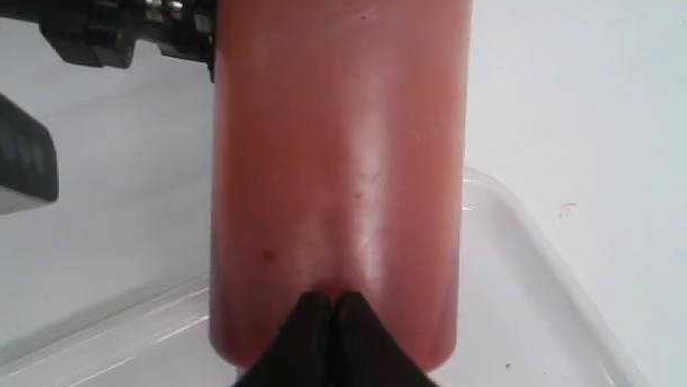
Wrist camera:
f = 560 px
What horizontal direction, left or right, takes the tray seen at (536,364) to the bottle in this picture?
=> left
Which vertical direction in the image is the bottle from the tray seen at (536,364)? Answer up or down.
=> up
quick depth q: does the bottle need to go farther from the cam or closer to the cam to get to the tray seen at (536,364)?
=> farther
